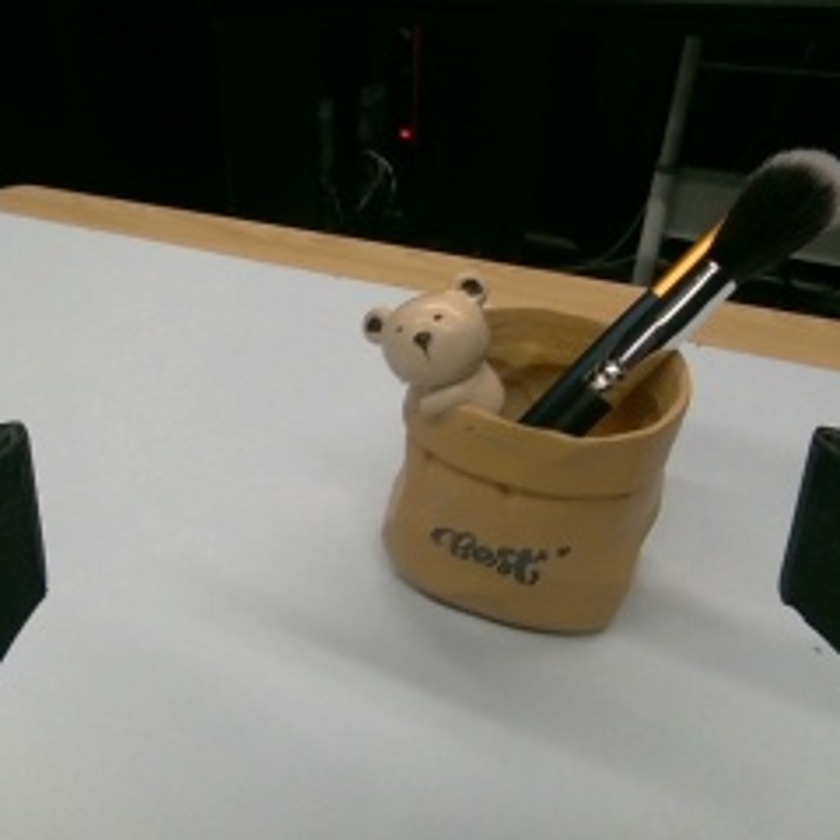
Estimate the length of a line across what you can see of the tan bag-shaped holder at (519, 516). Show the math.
Real span ~ 9.7 cm
Edges: (489, 618), (573, 315)
Apparent span = sqrt((573 - 489)**2 + (618 - 315)**2) = 314 px
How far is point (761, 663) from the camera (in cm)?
22.2
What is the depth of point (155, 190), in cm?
154.6
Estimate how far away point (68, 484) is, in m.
0.306
